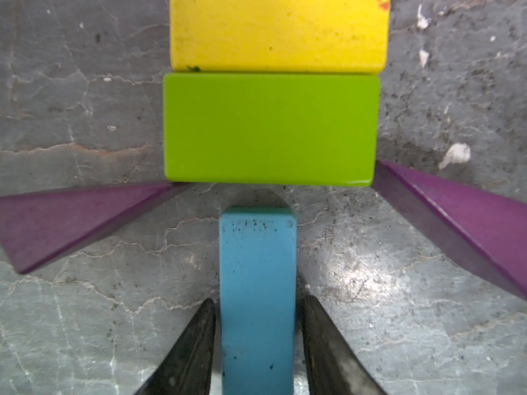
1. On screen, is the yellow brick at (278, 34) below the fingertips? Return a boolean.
False.
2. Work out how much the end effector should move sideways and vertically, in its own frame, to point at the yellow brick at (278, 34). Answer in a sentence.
In the tool frame, pointing the fingers straight at the yellow brick at (278, 34) calls for a shift of 5mm to the right and 96mm up.
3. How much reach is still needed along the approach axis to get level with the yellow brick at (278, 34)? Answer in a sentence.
Along where the gripper points, the separation between its tips and the yellow brick at (278, 34) is 8mm.
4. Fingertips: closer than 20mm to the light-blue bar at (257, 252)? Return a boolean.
false
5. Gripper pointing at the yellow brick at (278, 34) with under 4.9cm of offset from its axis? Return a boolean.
false
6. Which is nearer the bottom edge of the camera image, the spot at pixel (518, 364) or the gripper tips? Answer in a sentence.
The spot at pixel (518, 364) is nearer the bottom of the camera image than the gripper tips.
